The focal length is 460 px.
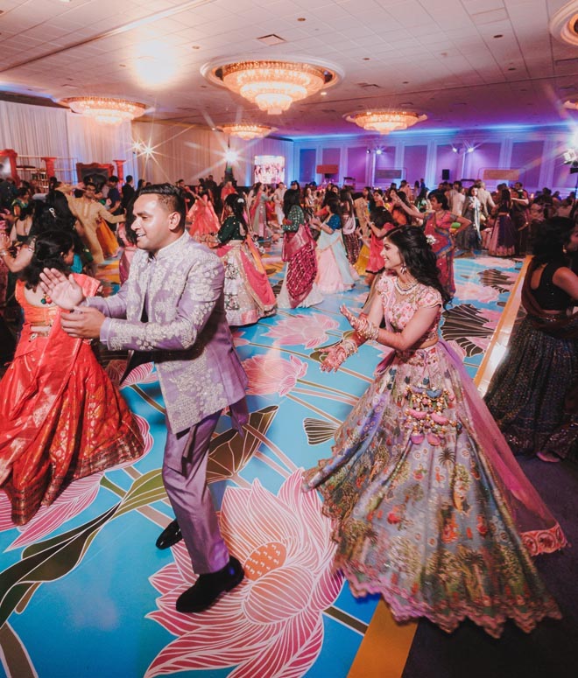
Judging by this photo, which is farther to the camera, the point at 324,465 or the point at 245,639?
the point at 324,465

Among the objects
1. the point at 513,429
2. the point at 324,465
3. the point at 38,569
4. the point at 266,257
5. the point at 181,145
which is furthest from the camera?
the point at 181,145

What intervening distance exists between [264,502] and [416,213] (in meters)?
4.05

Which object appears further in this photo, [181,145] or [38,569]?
[181,145]

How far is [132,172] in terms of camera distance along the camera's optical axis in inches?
645

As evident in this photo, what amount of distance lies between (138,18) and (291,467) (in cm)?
561

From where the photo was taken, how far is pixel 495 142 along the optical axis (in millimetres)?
16984

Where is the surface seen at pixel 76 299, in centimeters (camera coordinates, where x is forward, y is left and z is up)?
(139, 64, 12)

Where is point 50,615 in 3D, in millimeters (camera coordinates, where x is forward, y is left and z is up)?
(1661, 855, -992)

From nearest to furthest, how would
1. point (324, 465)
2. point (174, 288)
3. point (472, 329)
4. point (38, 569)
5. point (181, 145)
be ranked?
1. point (174, 288)
2. point (38, 569)
3. point (324, 465)
4. point (472, 329)
5. point (181, 145)

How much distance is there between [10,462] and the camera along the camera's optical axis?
7.25 ft

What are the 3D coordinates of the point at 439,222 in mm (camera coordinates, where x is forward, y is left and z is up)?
(5395, -1748, 1355)

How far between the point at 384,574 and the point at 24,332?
2.01 m

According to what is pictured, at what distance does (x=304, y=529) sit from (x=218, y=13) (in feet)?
18.0

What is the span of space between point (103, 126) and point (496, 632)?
16.9m

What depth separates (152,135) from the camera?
16266 millimetres

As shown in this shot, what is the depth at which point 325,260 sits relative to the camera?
6492 mm

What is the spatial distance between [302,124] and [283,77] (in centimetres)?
966

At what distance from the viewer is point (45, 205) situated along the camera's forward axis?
4.05 meters

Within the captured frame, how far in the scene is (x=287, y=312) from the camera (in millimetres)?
5512

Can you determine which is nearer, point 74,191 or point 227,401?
point 227,401

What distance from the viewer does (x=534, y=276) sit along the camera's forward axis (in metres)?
2.71

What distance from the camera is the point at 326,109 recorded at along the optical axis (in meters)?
12.3
